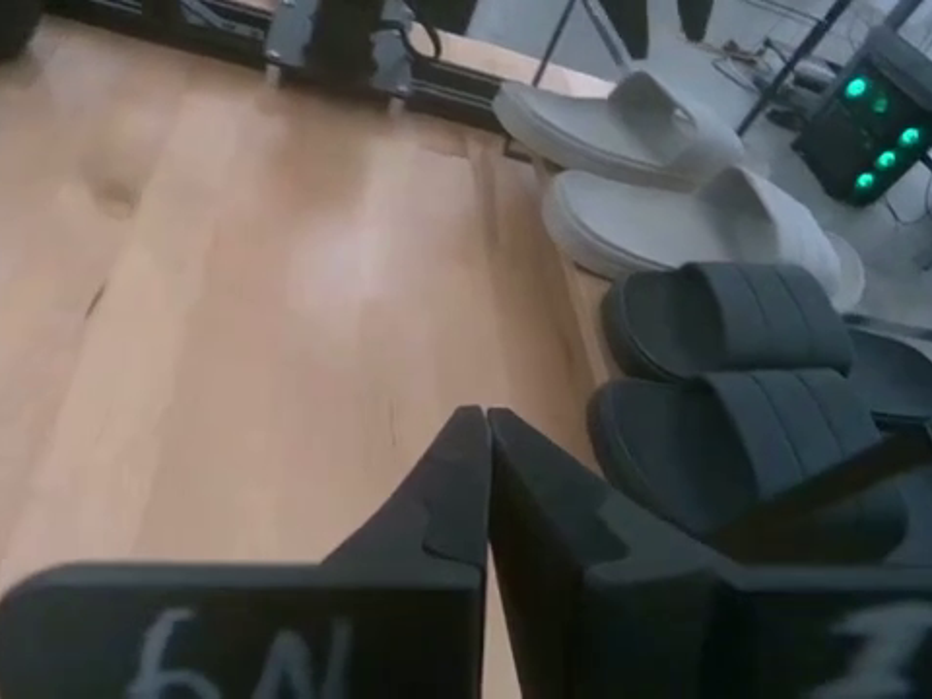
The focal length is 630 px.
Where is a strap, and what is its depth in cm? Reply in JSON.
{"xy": [781, 327], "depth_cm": 33.9}
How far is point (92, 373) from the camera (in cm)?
30.6
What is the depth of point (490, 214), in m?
0.496
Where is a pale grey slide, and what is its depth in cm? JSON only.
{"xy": [643, 136], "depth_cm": 50.2}
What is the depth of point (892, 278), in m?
2.619
